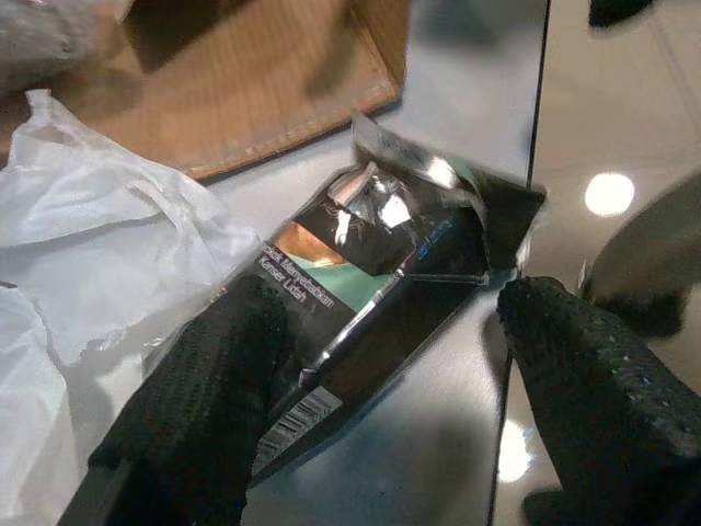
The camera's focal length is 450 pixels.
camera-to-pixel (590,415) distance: 6.6 centimetres
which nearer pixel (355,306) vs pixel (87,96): Pixel (355,306)
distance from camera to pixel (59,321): 10.9 centimetres
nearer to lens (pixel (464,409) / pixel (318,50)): Pixel (464,409)
